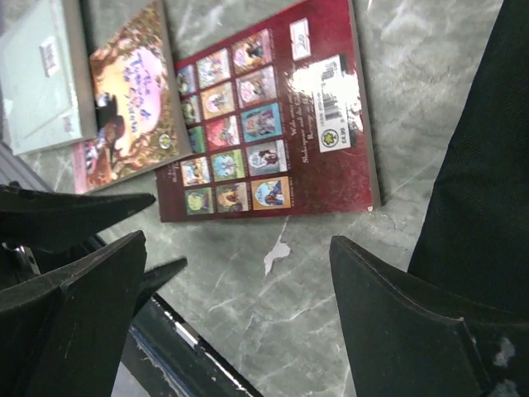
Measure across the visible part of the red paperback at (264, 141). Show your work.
Real size ≈ 12.7 cm
Opposite edges: (255, 25), (270, 216)
Size in pixels = √((270 - 255)² + (216 - 25)²) = 192 px
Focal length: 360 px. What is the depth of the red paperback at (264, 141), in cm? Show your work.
Distance = focal length · real size / size in pixels = 360 · 12.7 / 192 = 23.8 cm
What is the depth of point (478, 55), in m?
0.17
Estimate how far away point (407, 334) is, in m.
0.07
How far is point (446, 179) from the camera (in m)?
0.15
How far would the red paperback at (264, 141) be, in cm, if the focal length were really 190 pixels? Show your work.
Distance = focal length · real size / size in pixels = 190 · 12.7 / 192 = 12.6 cm
